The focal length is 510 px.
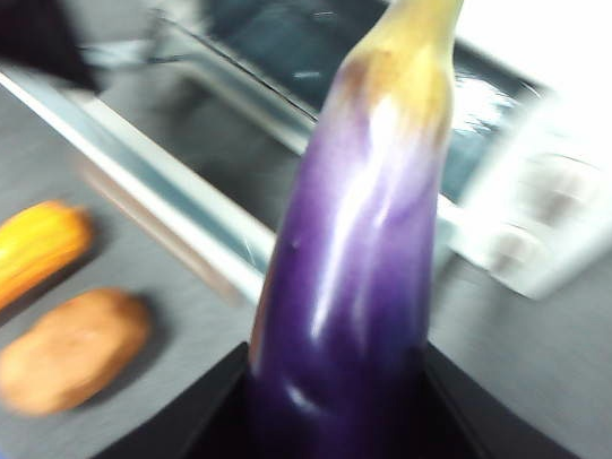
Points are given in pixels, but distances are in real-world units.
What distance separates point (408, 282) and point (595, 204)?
0.685 ft

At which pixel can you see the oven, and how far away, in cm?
[545, 224], 28.9 cm

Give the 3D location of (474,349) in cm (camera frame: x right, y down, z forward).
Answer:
(12.5, 9.0, 37.4)

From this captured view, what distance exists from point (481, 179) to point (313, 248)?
0.240m

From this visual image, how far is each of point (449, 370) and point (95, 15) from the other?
0.525 m

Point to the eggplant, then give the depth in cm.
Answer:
[353, 282], 8.6 cm

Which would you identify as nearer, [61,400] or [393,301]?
[393,301]

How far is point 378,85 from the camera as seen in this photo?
95 mm

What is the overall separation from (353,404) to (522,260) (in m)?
0.280

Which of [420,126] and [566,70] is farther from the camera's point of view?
[566,70]

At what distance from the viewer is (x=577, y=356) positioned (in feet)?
1.229

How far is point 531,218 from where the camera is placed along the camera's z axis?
29.4 cm

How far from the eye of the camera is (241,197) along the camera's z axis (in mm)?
423

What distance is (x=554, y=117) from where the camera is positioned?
234 millimetres

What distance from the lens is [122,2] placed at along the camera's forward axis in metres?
0.517

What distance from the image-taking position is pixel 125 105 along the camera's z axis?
1.510ft

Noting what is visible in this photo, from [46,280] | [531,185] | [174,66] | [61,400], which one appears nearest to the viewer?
[531,185]

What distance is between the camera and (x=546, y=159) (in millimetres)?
255

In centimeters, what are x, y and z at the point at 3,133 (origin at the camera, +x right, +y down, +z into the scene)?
(-25.3, -8.0, 44.3)
